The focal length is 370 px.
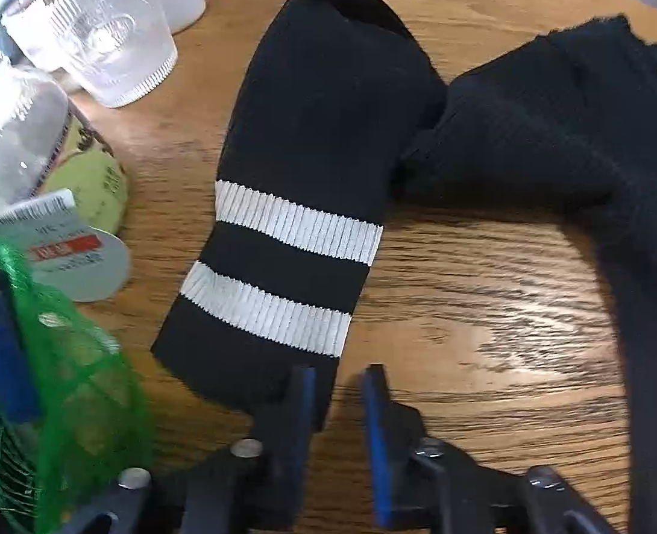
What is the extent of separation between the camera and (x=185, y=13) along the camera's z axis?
0.786ft

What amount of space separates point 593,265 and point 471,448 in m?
0.10

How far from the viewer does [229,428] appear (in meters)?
0.13

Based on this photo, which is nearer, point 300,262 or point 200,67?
point 300,262

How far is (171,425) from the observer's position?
0.447 feet

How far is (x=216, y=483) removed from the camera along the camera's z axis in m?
0.06

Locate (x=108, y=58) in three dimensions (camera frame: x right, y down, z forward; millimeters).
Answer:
(-147, -141, 190)

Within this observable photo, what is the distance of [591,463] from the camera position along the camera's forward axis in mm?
106

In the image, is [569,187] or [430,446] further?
[569,187]

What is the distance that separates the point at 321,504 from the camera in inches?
4.70

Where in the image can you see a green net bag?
(59,399)

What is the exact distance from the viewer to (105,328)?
15.6 centimetres

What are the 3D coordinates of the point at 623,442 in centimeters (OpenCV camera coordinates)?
(12.3, 7.1, 10.6)

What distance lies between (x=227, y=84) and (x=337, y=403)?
19.5 centimetres

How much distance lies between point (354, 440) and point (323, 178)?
3.98 inches

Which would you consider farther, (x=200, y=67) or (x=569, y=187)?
(x=200, y=67)

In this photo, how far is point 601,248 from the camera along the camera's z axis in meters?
0.13

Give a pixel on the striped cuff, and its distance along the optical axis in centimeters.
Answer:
[276, 283], 14.1 centimeters

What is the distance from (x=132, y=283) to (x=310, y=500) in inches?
4.99
